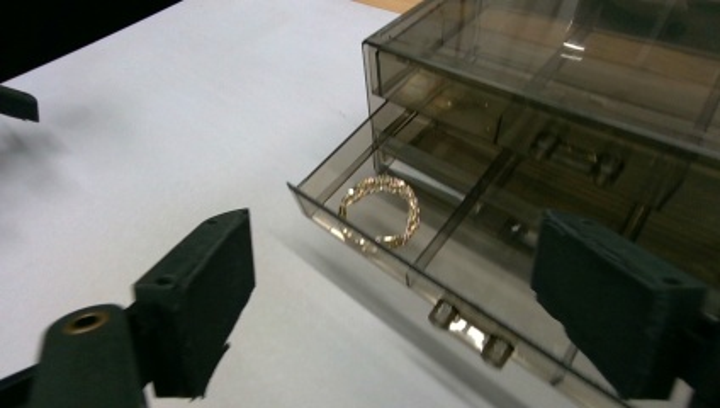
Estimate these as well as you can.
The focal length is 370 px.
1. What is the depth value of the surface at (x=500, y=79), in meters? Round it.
0.16m.
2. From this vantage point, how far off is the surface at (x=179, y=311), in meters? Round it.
0.06m.
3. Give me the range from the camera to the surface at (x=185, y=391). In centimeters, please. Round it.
7cm.
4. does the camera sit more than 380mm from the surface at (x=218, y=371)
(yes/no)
No.
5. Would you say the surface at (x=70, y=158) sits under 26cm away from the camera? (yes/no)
No.
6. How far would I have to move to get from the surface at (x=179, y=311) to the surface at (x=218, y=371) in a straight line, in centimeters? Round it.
16cm.
